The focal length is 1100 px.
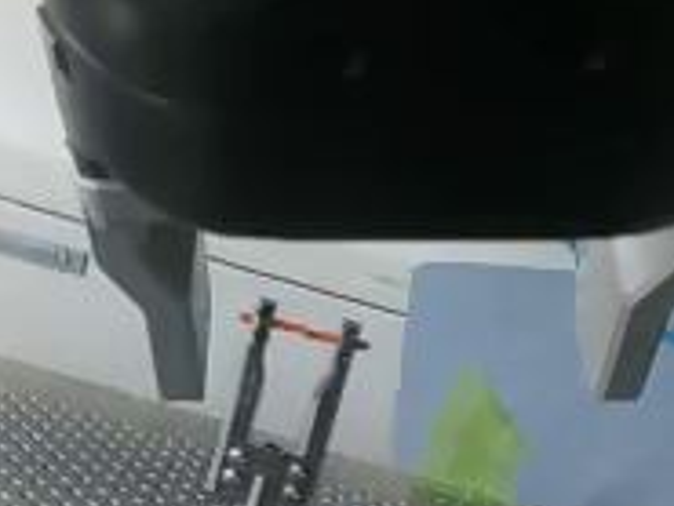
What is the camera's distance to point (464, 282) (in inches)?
46.77

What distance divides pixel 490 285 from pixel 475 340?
3.72 inches

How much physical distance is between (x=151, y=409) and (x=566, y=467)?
413 millimetres

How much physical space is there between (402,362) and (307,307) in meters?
0.147

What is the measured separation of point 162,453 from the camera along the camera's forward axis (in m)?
0.657

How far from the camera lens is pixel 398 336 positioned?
1.172m

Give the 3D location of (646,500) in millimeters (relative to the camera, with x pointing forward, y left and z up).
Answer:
(938, -264, -211)

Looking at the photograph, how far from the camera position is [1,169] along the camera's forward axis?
123.9cm

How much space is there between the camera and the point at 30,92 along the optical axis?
4.578 feet

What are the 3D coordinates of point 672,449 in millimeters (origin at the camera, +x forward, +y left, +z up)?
(990, -300, -176)

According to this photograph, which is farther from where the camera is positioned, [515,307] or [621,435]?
[515,307]

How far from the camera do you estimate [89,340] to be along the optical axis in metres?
1.194

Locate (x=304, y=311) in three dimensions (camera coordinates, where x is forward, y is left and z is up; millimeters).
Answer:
(1182, 35, -62)

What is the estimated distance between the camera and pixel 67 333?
47.00 inches

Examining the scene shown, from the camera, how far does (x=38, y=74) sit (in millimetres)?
1392

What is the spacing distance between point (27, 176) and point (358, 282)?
0.388m

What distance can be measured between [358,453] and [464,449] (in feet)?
1.399

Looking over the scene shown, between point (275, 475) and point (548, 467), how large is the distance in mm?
674

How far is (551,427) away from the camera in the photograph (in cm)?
101.1
